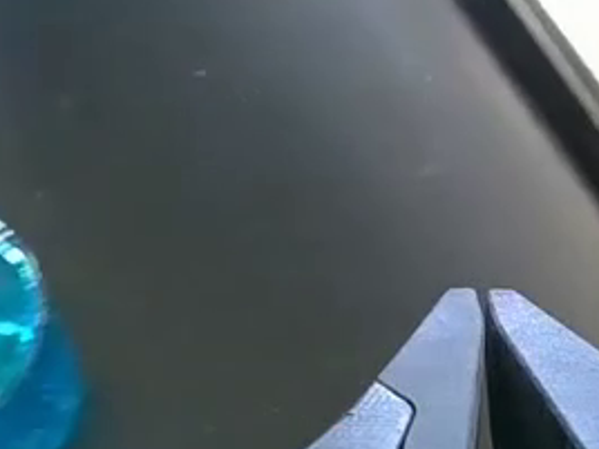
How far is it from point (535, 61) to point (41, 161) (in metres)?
0.223

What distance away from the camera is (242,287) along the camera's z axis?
0.281 m

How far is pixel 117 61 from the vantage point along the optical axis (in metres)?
0.317

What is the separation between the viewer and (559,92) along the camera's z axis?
33.6cm

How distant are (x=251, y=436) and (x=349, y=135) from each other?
0.132m

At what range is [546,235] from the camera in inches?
12.23

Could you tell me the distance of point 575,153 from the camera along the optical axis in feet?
1.092

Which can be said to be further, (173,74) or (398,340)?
(173,74)

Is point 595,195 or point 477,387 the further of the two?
point 595,195

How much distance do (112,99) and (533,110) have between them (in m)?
0.189

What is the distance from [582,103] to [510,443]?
0.919 feet

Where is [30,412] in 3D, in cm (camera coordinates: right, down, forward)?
(-6.5, 4.6, 19.5)

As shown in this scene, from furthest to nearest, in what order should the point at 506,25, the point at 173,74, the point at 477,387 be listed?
the point at 506,25 > the point at 173,74 > the point at 477,387

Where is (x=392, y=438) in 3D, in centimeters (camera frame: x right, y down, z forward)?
(0.8, 1.9, 6.3)

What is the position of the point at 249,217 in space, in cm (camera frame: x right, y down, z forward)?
(-1.8, -0.3, 29.4)

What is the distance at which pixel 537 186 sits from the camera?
0.322 m

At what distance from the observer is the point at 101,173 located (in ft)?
0.962

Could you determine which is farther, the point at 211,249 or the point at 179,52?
the point at 179,52

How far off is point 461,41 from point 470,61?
0.041 feet

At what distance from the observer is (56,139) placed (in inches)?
11.69

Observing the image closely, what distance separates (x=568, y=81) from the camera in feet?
1.091

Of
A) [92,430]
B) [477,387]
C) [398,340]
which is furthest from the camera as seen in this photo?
[398,340]

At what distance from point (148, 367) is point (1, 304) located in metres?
0.089
